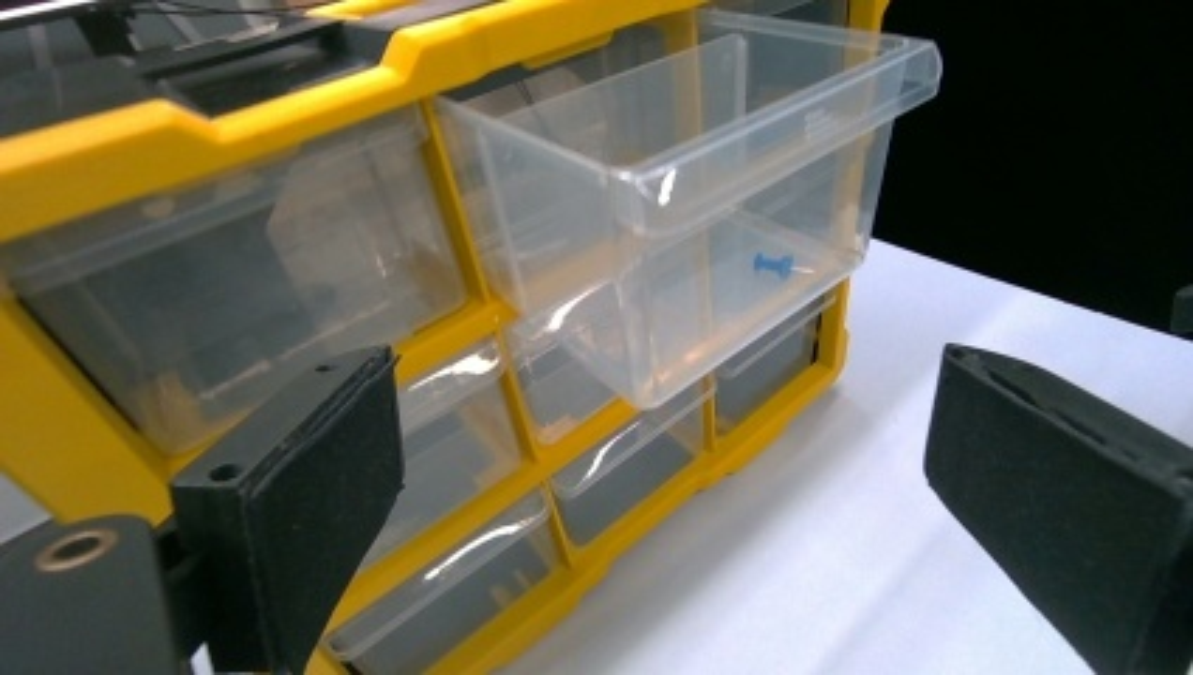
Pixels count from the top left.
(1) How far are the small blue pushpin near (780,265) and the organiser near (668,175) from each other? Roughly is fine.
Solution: 8 centimetres
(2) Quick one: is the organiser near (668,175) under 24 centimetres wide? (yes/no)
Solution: Yes
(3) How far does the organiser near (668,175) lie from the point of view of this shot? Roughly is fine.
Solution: 13 centimetres
